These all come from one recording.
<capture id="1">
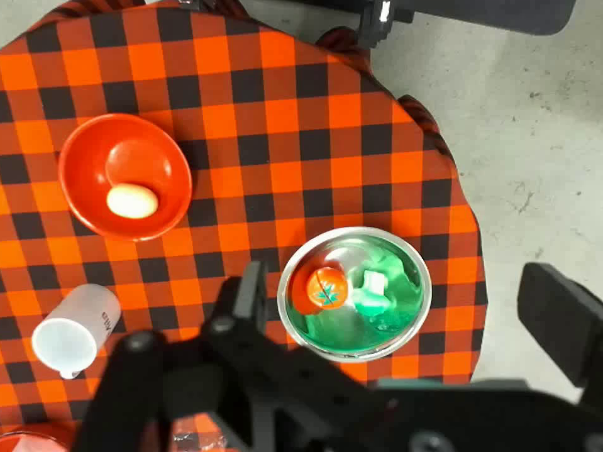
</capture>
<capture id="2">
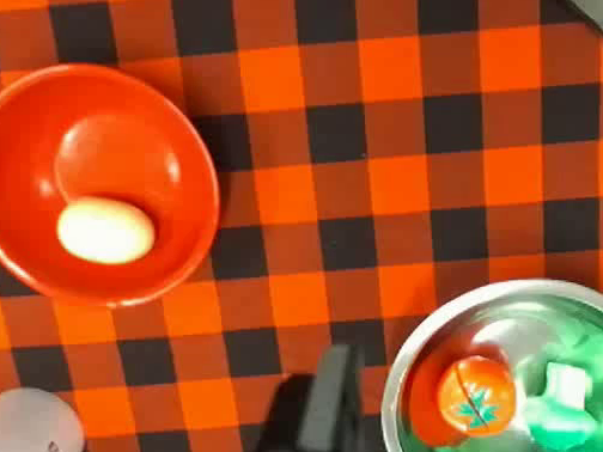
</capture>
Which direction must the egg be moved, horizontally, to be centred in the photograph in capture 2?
right

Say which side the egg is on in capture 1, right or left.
left

